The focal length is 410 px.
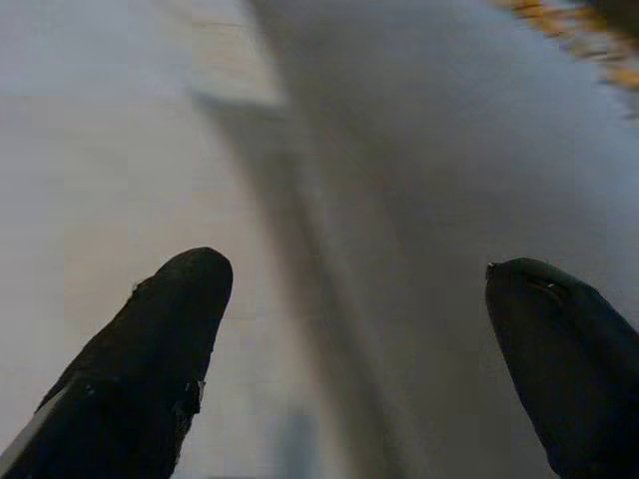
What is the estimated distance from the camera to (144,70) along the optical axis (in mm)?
318

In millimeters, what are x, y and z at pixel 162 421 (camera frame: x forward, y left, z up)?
(67, 26, -29)

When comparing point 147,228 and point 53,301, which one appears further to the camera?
point 147,228

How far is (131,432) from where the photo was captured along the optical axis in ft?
0.200

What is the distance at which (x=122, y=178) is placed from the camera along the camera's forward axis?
25.2 centimetres

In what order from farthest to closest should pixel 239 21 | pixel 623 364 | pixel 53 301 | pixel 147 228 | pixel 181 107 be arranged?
pixel 239 21
pixel 181 107
pixel 147 228
pixel 53 301
pixel 623 364

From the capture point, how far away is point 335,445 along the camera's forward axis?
8.37 inches

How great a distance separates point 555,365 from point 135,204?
236 millimetres

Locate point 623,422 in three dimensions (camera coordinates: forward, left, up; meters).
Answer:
(0.061, -0.045, -0.027)

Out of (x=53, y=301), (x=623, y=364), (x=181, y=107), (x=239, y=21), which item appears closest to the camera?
(x=623, y=364)

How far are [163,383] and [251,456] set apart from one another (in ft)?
0.490

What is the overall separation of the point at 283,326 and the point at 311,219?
86 mm

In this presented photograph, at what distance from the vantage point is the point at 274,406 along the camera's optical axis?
0.691 ft

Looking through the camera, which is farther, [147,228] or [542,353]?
[147,228]

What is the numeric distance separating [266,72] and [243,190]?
0.495ft

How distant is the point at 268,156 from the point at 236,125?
38mm

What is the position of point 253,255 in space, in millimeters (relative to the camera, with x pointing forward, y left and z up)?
(258, 44, -8)

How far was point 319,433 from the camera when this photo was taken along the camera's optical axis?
0.697 ft

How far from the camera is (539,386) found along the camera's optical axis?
7.8cm

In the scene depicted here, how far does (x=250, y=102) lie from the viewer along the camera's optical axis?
1.129 ft

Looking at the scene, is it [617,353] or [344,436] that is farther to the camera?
[344,436]

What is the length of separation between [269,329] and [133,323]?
169mm

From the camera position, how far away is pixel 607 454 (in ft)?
0.205
